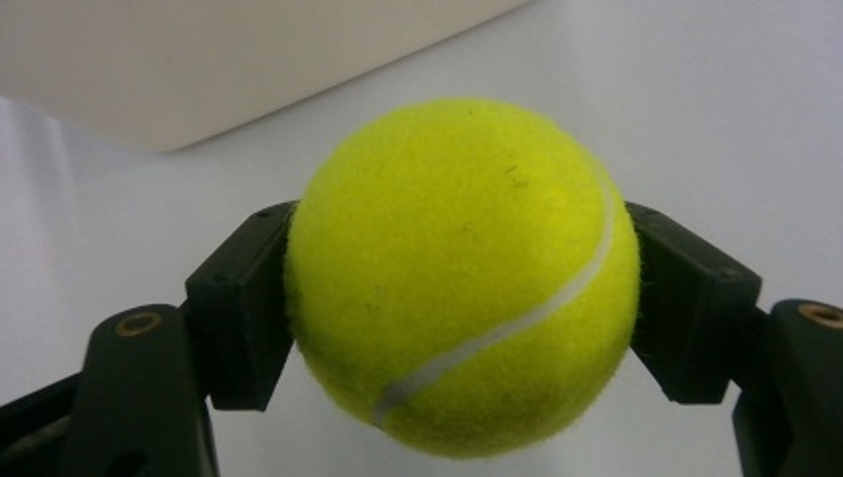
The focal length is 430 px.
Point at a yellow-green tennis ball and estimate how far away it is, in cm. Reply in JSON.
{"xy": [460, 267], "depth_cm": 6.5}
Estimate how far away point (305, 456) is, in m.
0.20
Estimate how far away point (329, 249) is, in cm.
7.3
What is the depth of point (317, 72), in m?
0.19
